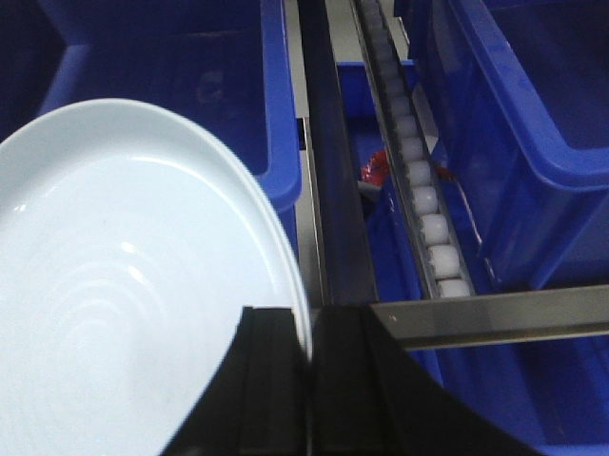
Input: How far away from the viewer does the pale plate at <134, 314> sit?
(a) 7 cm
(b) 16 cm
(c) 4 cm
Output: (b) 16 cm
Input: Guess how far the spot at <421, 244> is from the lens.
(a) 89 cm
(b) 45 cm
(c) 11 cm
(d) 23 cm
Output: (b) 45 cm
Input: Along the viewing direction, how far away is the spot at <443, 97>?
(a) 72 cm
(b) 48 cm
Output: (b) 48 cm
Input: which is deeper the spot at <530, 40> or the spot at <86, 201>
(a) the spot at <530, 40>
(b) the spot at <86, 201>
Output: (a) the spot at <530, 40>
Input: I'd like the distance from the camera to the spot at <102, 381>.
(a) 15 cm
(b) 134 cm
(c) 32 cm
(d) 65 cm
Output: (a) 15 cm
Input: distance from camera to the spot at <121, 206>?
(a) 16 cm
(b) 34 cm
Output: (a) 16 cm
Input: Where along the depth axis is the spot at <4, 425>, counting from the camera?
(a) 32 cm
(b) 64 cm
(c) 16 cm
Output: (c) 16 cm
